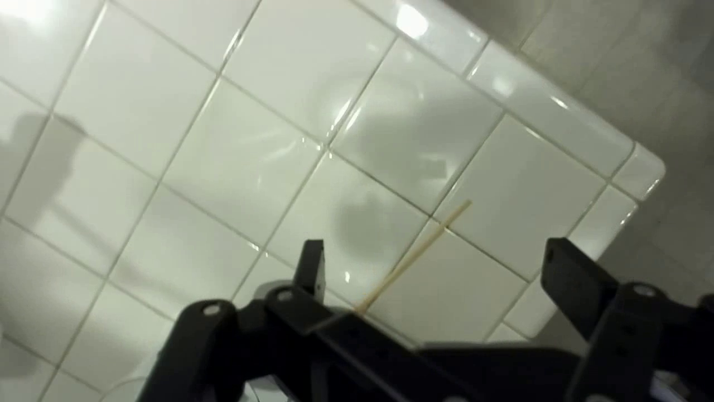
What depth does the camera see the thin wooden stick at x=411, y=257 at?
Relative to the camera, the thin wooden stick at x=411, y=257 sits at a depth of 37.0 cm.

